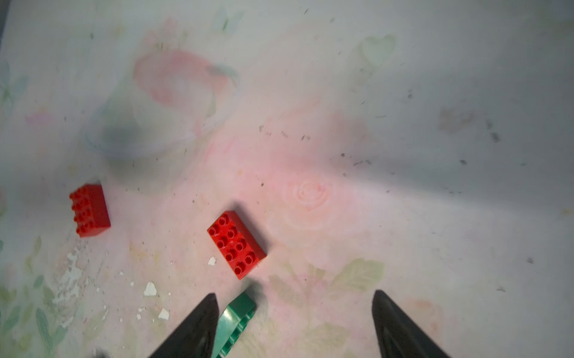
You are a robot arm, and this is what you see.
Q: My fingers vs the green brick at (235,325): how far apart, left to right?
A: left: 0.055 m
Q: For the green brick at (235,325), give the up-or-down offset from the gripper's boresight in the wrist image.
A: down: 0.117 m
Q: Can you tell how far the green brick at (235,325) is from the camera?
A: 0.200 m
